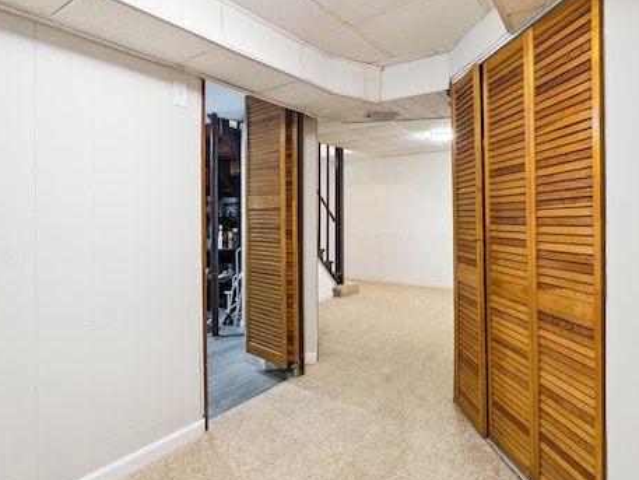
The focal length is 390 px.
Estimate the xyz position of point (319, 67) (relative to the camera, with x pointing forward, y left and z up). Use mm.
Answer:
(2466, 13, 1108)

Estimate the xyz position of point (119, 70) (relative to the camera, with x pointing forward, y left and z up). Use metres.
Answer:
(1.76, 0.98, 0.83)

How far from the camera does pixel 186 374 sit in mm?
2148

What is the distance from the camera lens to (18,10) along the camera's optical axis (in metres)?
1.36

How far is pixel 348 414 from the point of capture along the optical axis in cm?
253

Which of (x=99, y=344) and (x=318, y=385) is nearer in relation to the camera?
(x=99, y=344)

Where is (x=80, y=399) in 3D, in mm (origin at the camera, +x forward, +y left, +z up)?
(1654, 1083, -718)

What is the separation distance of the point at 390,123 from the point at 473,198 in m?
2.25

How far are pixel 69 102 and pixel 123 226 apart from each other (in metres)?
0.60

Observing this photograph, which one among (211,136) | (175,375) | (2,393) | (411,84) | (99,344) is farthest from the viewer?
(211,136)

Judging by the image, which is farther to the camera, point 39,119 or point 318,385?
point 318,385

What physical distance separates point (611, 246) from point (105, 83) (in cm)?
216

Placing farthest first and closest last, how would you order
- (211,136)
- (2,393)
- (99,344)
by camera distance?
1. (211,136)
2. (99,344)
3. (2,393)

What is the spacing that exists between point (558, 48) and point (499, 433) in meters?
1.83

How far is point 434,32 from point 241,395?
2685 mm

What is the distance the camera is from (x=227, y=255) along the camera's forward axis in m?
5.35

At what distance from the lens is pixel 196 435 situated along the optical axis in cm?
217

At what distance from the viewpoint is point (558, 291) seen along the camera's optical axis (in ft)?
5.55

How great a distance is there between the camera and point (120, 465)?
180 centimetres

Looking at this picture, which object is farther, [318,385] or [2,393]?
[318,385]

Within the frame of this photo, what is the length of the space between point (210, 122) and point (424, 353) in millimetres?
3262

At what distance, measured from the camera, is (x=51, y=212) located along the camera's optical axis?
60.3 inches

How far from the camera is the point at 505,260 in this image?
2.03 m
